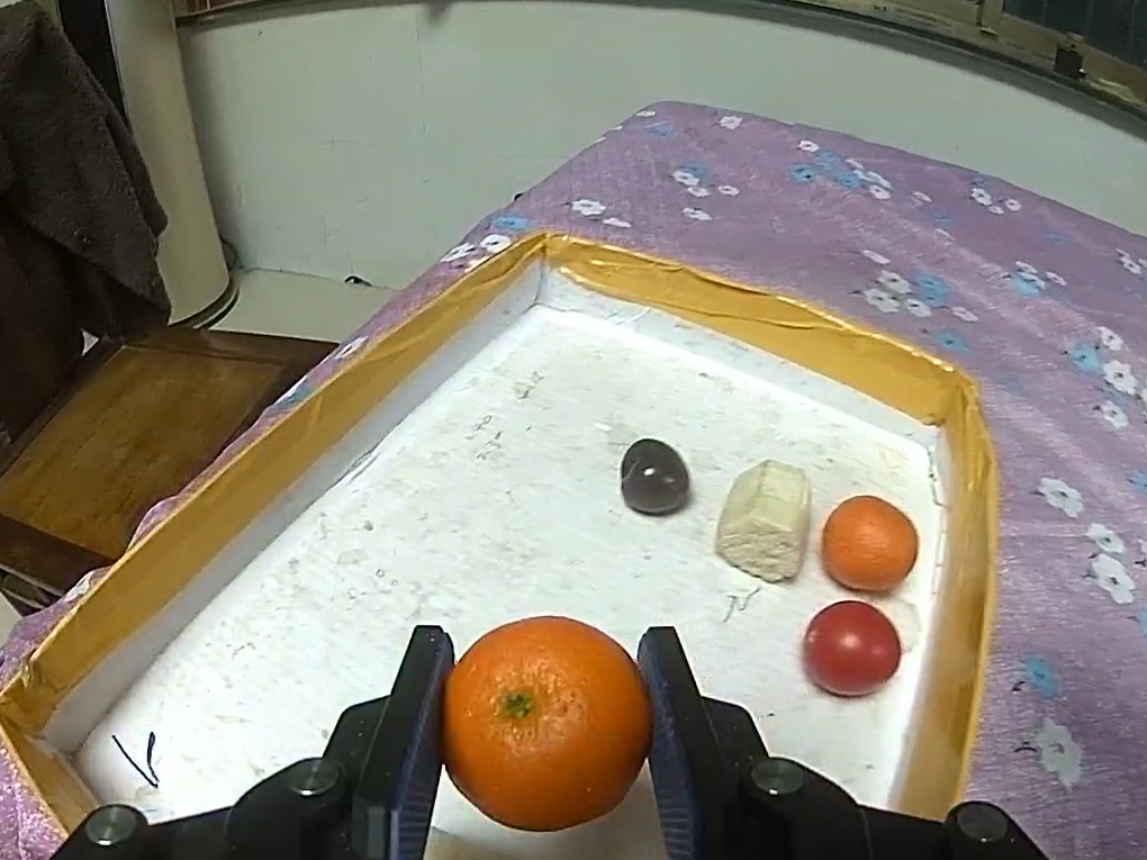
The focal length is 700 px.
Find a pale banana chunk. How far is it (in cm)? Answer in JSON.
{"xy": [764, 522], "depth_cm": 20.5}
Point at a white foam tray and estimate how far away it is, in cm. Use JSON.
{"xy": [283, 606], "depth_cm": 20.6}
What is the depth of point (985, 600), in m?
0.169
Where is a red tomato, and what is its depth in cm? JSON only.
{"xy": [851, 648], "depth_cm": 17.8}
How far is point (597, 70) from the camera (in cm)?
119.7
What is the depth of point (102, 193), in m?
0.694
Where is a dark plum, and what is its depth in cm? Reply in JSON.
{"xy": [655, 477], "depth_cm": 23.2}
